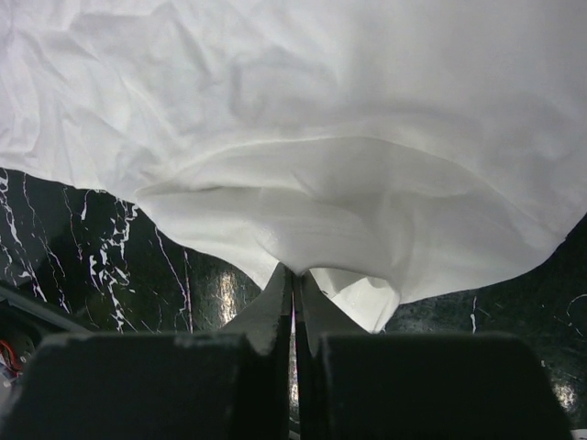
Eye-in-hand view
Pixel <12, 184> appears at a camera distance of 30.7 cm.
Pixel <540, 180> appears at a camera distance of 14.0 cm.
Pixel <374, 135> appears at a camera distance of 16.0 cm.
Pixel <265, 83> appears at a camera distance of 17.1 cm.
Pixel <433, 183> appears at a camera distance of 15.7 cm.
